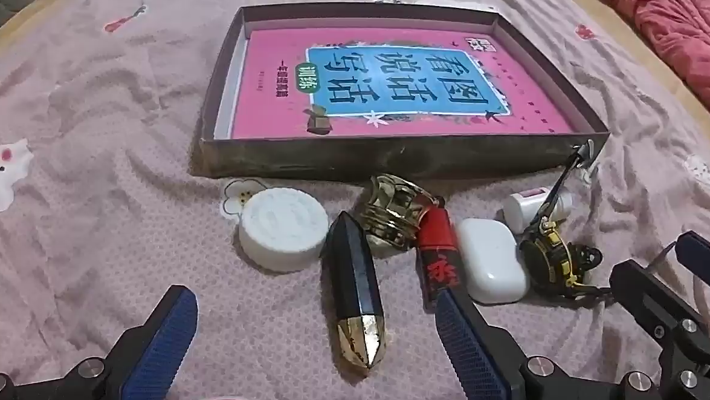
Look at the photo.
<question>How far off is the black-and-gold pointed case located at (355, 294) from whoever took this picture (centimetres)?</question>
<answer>17.9 centimetres</answer>
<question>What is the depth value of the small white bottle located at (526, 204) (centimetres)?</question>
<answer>21.8 centimetres</answer>
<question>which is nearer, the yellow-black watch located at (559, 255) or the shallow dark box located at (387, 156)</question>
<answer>The yellow-black watch</answer>
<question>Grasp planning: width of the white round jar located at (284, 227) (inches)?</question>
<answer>1.9 inches</answer>
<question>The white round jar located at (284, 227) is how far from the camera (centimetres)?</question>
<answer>20.2 centimetres</answer>
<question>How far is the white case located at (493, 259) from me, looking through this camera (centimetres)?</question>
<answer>19.8 centimetres</answer>
